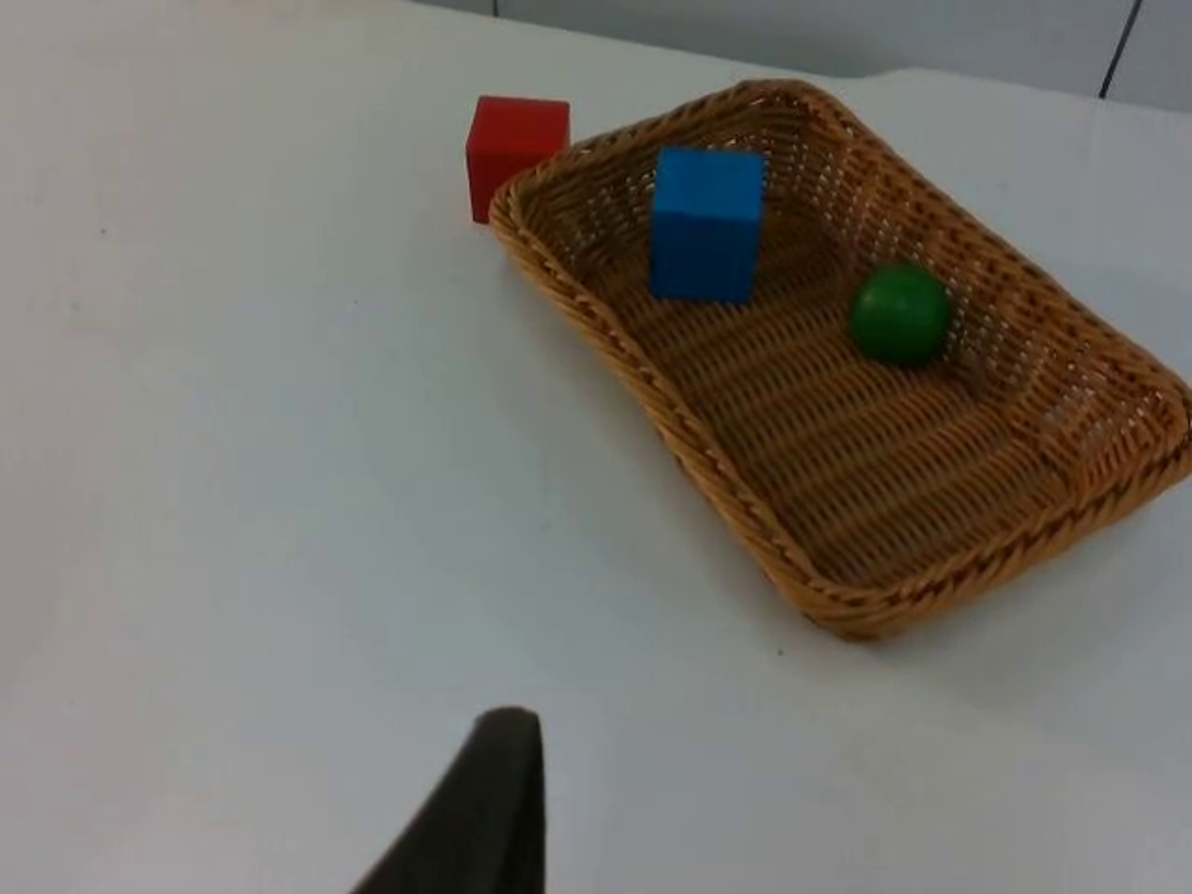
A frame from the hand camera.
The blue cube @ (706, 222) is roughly 5.0 centimetres across.
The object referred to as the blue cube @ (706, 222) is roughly 7.0 centimetres long.
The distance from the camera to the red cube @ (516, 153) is 57.7 centimetres.
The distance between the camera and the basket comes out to 45.4 centimetres.
